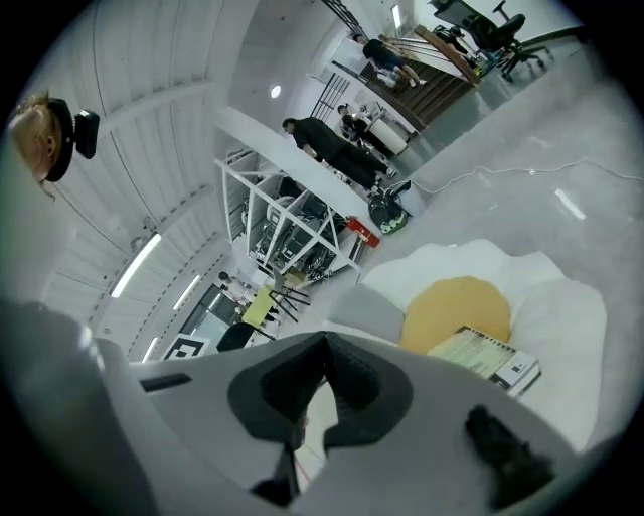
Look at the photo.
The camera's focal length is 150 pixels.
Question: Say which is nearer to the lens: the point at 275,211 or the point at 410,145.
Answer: The point at 275,211

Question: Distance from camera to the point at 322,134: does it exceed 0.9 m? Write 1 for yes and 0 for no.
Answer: 1

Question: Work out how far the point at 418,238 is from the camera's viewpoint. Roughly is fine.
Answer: Approximately 1.2 m

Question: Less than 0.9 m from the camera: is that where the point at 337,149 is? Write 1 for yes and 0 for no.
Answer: 0

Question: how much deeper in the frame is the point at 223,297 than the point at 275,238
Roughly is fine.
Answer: Approximately 3.0 m

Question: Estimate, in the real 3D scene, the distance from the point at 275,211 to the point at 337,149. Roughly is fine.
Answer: Approximately 1.1 m

